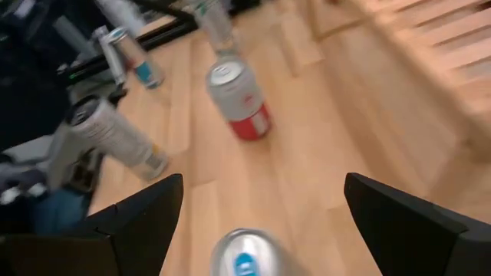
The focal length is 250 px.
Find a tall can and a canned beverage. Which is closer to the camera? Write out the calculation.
Tall can: pixel (224, 42), depth ≈ 51.8 cm
Canned beverage: pixel (96, 122), depth ≈ 31.1 cm
Depths: 31.1 < 51.8
Closer: canned beverage
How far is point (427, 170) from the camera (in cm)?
29.1
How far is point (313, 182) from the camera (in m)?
0.33
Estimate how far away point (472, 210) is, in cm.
25.4
